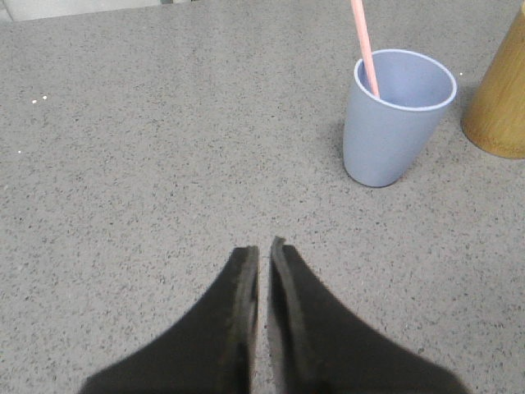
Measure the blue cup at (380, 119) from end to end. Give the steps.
Real span: about 11.6 cm
Endpoints: (348, 171), (422, 54)
Apparent span = sqrt((422 - 348)^2 + (171 - 54)^2) = 138 px
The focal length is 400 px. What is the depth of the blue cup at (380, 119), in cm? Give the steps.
Distance = focal length * real span / apparent span = 400 * 11.6 / 138 = 33.6 cm
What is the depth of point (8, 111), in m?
0.425
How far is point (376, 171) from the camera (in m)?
0.351
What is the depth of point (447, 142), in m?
0.420
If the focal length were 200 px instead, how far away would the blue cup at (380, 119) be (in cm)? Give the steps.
Distance = focal length * real span / apparent span = 200 * 11.6 / 138 = 16.8 cm
